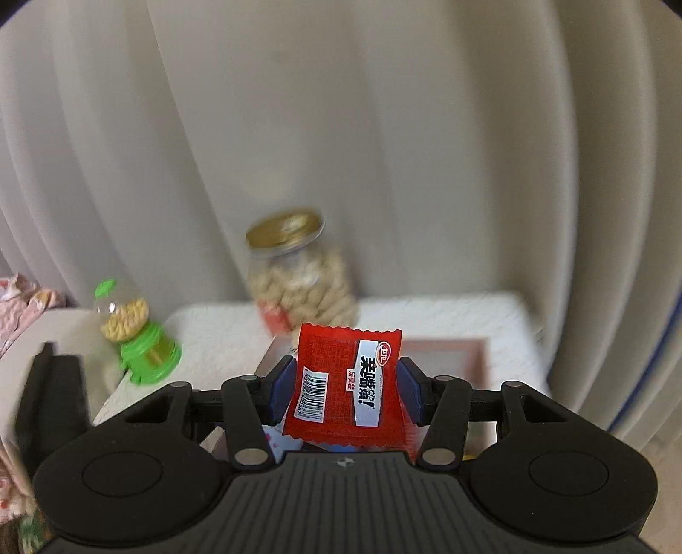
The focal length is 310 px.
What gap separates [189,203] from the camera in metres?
0.418

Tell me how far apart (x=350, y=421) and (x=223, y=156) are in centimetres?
33.5

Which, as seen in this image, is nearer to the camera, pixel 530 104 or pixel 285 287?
pixel 530 104

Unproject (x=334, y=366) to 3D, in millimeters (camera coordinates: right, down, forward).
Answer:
(-2, 36, 140)

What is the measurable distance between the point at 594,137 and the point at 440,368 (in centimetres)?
25.8

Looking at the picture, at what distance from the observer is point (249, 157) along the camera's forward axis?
0.346m

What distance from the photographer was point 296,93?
0.305 metres

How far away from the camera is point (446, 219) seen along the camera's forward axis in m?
0.336

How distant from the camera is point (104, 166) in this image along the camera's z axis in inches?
14.60

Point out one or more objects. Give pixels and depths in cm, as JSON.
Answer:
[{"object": "green toy gumball dispenser", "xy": [137, 337], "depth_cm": 35.5}, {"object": "small red snack packet", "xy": [348, 379], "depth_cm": 13.5}]

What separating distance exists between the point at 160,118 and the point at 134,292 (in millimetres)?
236

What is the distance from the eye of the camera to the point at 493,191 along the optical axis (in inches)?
12.35

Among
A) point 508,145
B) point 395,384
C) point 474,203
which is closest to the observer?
point 395,384

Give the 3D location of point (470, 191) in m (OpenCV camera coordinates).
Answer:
(0.141, -0.101, 0.318)

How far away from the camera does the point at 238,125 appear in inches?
12.77

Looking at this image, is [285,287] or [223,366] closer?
[285,287]

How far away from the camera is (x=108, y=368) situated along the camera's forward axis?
14.52 inches

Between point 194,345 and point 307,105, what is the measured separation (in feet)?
1.145
